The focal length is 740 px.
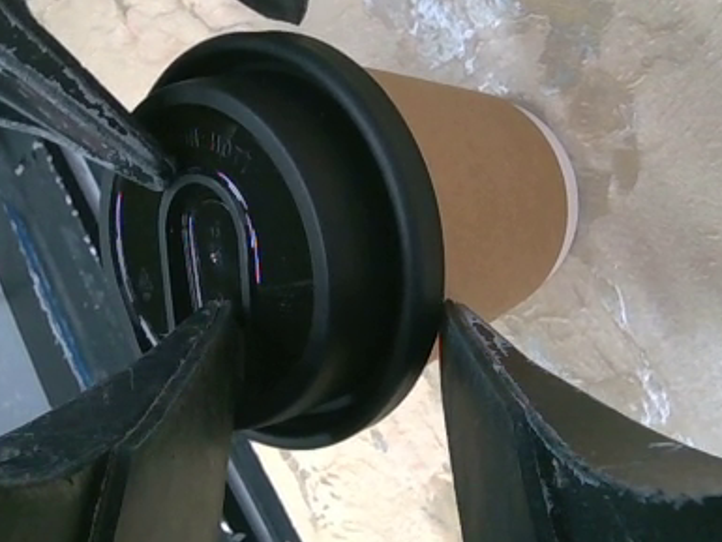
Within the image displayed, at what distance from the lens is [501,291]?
6.83 inches

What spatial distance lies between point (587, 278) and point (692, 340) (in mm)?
32

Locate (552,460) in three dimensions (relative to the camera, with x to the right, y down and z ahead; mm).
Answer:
(19, 18, 74)

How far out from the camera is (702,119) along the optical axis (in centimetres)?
18.1

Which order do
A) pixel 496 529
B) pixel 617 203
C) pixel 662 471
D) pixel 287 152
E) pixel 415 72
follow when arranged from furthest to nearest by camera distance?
pixel 415 72 → pixel 617 203 → pixel 287 152 → pixel 496 529 → pixel 662 471

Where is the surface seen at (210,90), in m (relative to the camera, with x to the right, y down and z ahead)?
(-0.028, -0.033, 0.134)

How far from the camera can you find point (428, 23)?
23.0 centimetres

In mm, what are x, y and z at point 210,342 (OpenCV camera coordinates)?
(-24, 11, 119)

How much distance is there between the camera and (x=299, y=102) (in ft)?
0.44

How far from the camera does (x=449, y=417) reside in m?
0.13

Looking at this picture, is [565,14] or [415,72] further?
[415,72]

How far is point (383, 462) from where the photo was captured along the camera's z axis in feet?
0.91

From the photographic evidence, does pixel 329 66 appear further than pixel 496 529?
Yes

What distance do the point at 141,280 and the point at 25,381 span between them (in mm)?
355

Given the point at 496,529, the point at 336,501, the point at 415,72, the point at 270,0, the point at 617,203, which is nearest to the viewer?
the point at 496,529

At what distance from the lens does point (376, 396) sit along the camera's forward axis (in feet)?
0.46

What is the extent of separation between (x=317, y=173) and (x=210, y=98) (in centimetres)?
2.6

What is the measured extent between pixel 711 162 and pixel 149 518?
6.27 inches

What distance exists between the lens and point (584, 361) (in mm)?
214

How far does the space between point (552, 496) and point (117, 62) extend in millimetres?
337

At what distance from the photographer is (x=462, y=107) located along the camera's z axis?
6.54 inches

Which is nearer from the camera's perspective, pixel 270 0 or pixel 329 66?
pixel 329 66

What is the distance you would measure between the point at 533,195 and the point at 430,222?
57mm
